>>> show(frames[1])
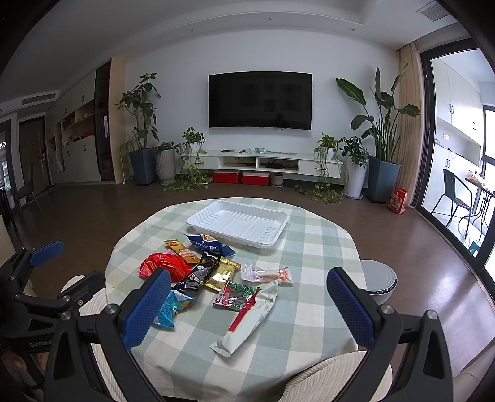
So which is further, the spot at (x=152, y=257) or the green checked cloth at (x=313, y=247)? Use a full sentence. Of the spot at (x=152, y=257) and the green checked cloth at (x=313, y=247), the camera is farther from the green checked cloth at (x=313, y=247).
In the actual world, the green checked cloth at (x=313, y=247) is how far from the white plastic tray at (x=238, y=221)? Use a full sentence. Between the green checked cloth at (x=313, y=247) and the white plastic tray at (x=238, y=221), the distance is 24.3 centimetres.
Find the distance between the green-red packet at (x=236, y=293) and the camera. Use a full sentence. The green-red packet at (x=236, y=293) appears at a camera distance of 32.2 centimetres.
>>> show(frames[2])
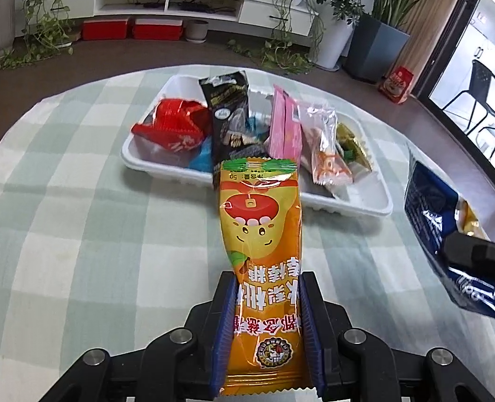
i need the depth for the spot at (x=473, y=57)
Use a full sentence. From the viewpoint of this photo, the spot at (x=473, y=57) is 184.0 centimetres away.
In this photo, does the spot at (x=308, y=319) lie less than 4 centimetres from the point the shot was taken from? No
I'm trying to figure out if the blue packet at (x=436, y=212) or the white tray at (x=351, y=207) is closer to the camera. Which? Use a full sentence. In the depth comparison of the blue packet at (x=436, y=212) and the white tray at (x=351, y=207), the closer one is the blue packet.
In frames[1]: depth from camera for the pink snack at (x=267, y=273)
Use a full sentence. The depth at the pink snack at (x=267, y=273) is 35.7 centimetres.
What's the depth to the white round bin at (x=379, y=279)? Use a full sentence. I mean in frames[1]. Along the camera's viewing axis, the white round bin at (x=379, y=279) is 52.3 centimetres out.
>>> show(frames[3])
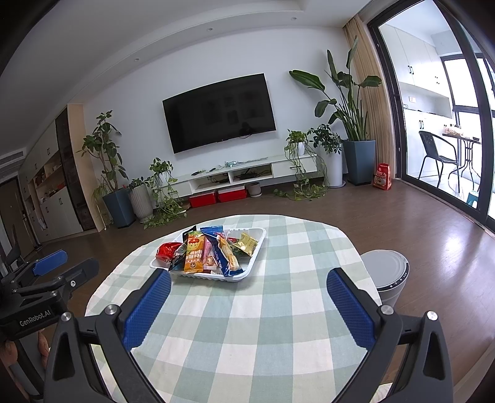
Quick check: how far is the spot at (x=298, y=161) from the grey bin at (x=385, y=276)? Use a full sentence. Taking depth into account, the spot at (x=298, y=161) and the grey bin at (x=385, y=276) are 170.6 centimetres apart.
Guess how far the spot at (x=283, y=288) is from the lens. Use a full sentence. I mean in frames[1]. From the look of it, the spot at (x=283, y=288) is 34.6 centimetres from the camera.
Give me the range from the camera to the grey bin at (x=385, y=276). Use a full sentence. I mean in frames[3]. The estimated depth of the grey bin at (x=385, y=276) from the camera is 43.2 centimetres.
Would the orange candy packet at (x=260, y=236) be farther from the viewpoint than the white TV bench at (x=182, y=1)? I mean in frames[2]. No
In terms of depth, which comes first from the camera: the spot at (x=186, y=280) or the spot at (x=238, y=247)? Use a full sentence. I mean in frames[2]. Out of the spot at (x=186, y=280) and the spot at (x=238, y=247), closest to the camera is the spot at (x=238, y=247).
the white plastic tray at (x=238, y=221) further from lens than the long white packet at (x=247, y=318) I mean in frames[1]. Yes
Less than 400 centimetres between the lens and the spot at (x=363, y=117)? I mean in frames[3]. Yes
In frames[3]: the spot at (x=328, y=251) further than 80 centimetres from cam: No
